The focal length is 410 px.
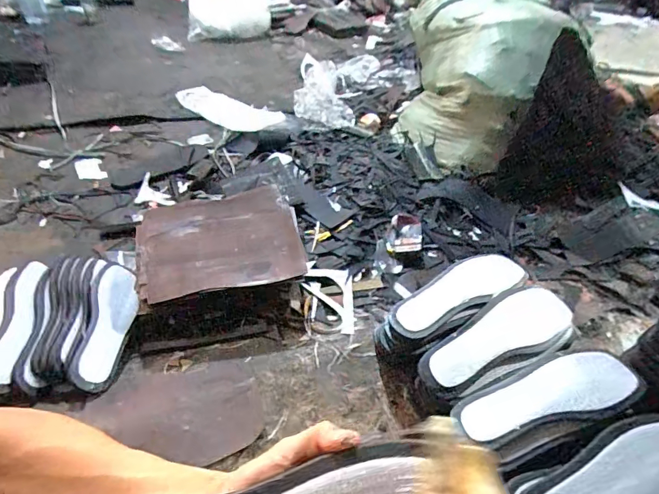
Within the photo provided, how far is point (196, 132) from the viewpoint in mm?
1247

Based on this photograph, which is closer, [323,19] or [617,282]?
[617,282]

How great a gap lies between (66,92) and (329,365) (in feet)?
4.245

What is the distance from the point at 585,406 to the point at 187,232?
2.191 feet

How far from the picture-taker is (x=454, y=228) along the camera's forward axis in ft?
3.096

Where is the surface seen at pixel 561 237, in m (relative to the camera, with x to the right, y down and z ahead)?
(0.526, -0.021, 0.930)

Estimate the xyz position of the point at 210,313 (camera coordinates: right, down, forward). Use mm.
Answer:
(-225, 126, 771)

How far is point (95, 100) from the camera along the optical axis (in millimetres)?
1347

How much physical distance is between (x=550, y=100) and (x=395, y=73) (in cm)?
68.3

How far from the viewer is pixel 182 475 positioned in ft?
1.030

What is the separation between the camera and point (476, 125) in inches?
40.04

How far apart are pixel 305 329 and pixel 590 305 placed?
560 millimetres

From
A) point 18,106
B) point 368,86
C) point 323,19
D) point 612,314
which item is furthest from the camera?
point 323,19

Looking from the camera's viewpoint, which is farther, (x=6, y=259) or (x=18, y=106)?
(x=18, y=106)

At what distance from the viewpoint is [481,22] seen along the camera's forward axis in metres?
1.049

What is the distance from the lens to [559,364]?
534 mm

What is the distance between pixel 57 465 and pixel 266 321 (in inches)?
18.36

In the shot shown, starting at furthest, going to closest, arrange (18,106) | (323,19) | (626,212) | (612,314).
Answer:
(323,19), (18,106), (626,212), (612,314)

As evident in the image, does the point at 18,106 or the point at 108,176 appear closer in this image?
the point at 108,176

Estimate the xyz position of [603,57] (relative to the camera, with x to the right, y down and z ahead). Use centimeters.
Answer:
(119.2, -82.5, 178.3)

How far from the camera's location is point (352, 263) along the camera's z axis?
882 millimetres

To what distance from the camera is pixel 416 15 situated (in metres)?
1.330

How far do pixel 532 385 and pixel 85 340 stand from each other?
0.665 metres
